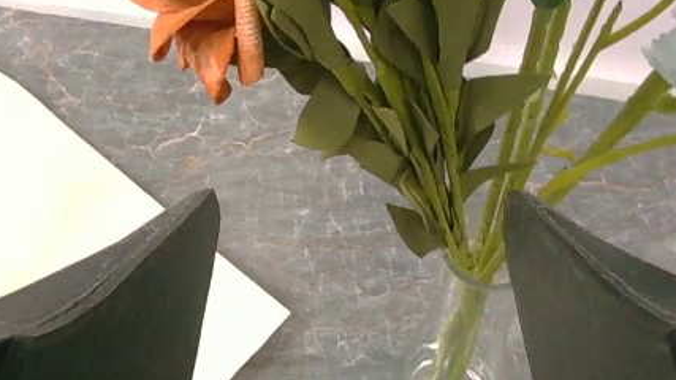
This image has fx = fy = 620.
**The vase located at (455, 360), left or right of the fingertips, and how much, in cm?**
right: 4.3

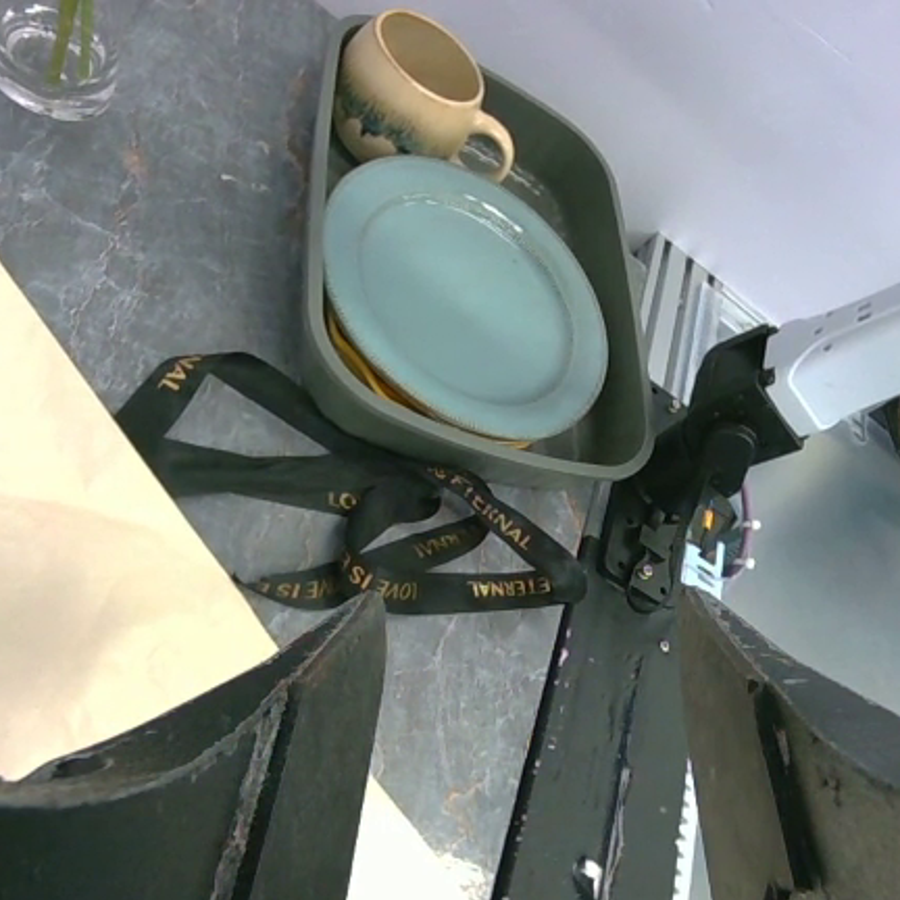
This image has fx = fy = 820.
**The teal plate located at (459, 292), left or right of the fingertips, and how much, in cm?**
left: 5.2

